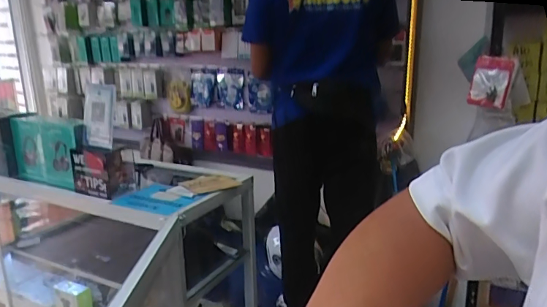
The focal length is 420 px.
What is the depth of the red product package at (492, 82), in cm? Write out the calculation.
Opposite edges: (500, 56), (486, 108)
Actual size ≈ 17.0 cm
Size in the image = √((500 − 486)² + (108 − 56)²) = 54 px
Depth = focal length × actual size / size in the image = 420 × 17.0 / 54 = 132.2 cm
